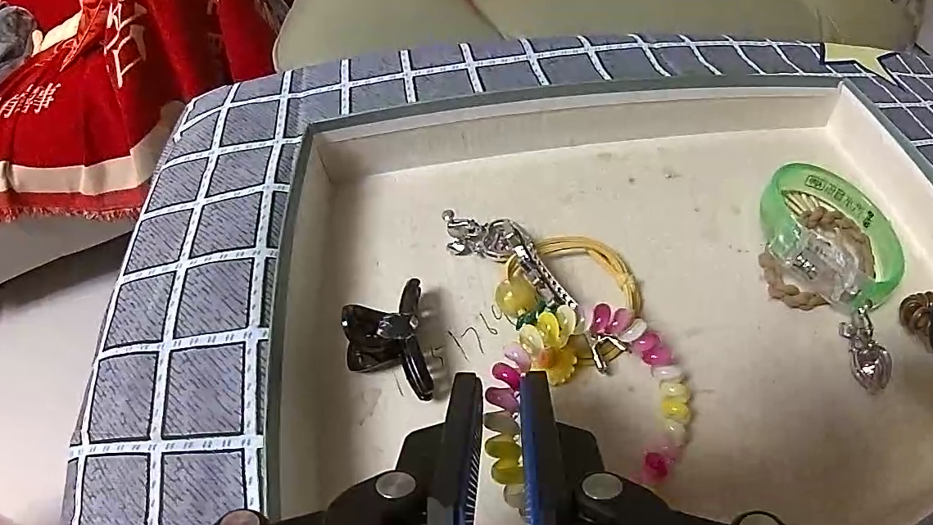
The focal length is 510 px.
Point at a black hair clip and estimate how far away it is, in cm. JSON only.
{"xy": [384, 333], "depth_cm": 15.3}
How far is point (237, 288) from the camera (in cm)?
18.8
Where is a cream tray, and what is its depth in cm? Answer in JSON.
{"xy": [663, 157], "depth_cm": 23.2}
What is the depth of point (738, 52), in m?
0.317
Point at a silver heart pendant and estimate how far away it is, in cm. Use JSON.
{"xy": [867, 354], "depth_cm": 15.3}
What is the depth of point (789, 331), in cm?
16.7
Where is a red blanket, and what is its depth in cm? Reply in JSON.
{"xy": [116, 94], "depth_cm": 53.4}
